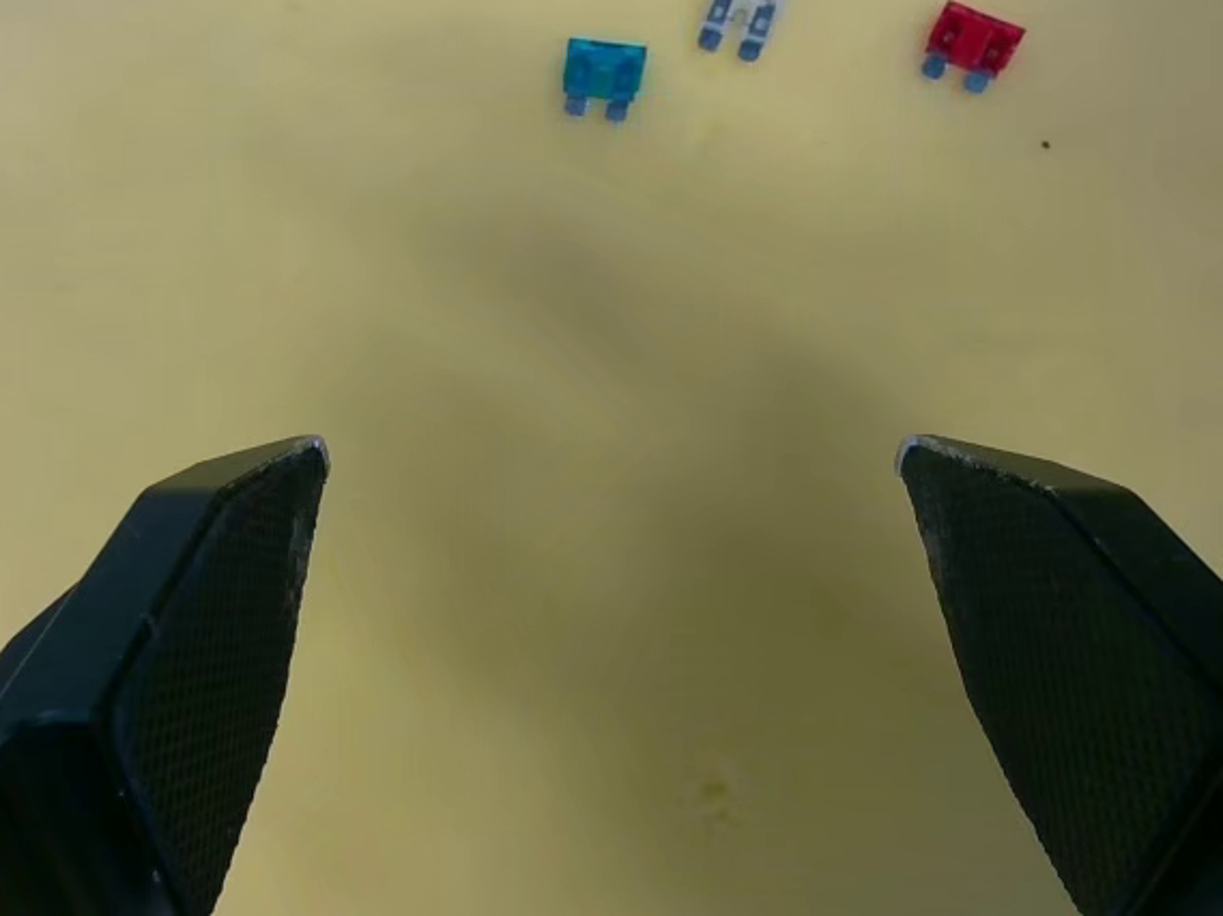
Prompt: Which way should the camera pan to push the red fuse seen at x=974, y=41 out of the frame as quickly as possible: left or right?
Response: Left.

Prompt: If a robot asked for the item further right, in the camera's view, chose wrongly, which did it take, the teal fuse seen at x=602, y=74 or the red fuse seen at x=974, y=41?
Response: The teal fuse.

